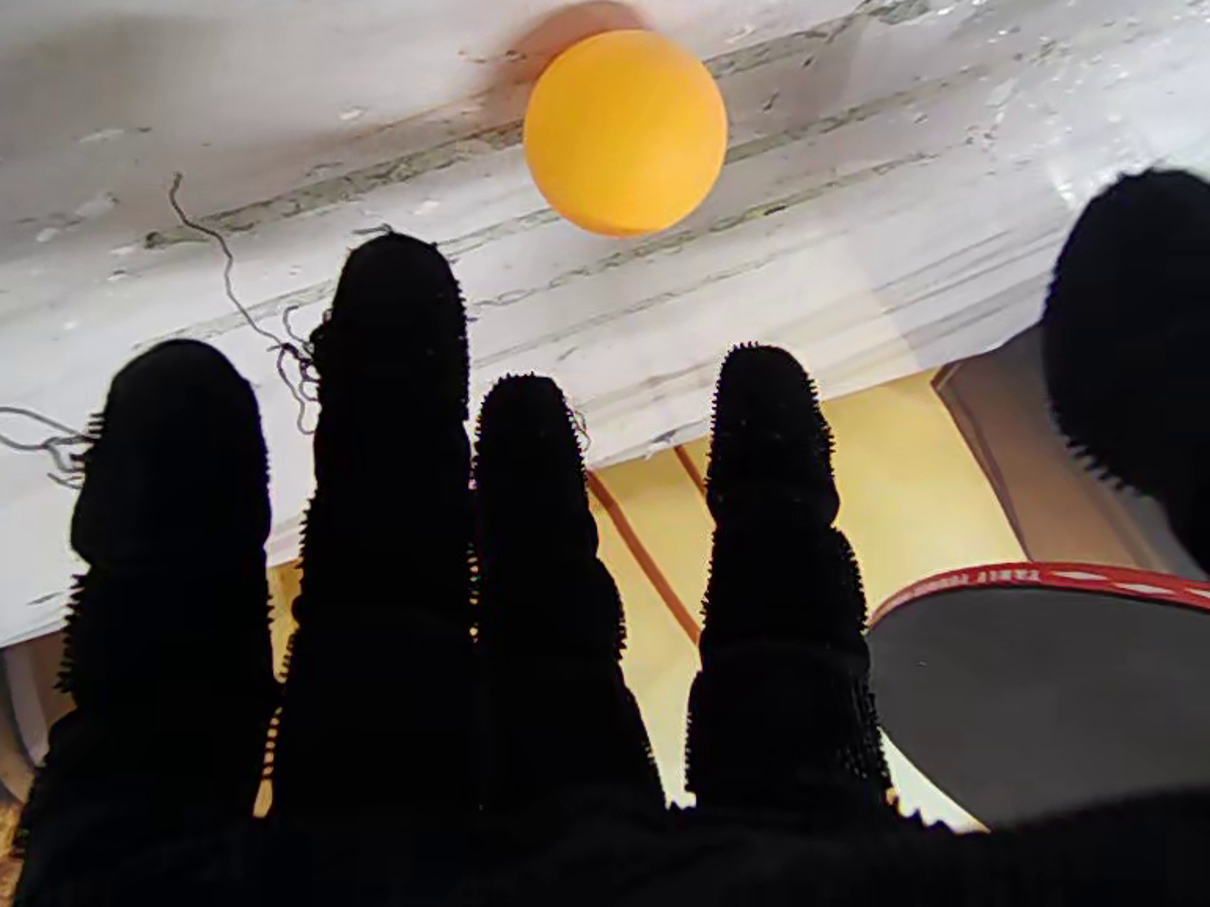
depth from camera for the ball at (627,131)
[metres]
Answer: 0.154
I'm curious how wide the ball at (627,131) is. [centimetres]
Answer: 3.9
